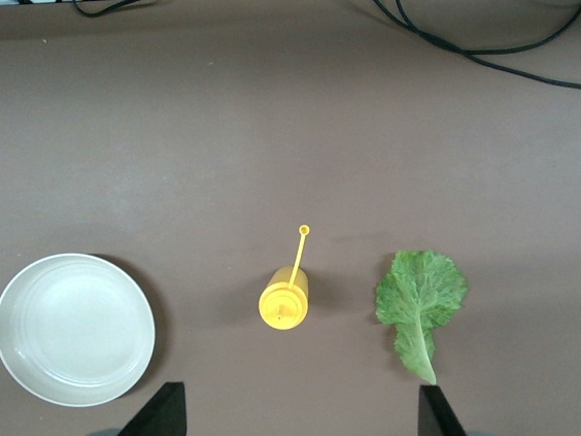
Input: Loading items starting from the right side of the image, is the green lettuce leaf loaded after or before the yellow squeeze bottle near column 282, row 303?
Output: before
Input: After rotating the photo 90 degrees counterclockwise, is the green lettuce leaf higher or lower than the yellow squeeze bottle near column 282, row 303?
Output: higher
